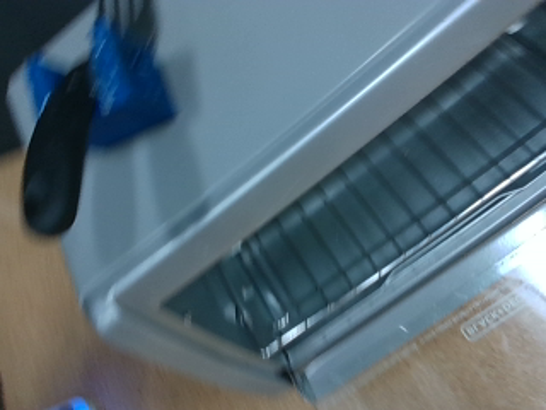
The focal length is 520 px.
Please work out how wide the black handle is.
20 mm.

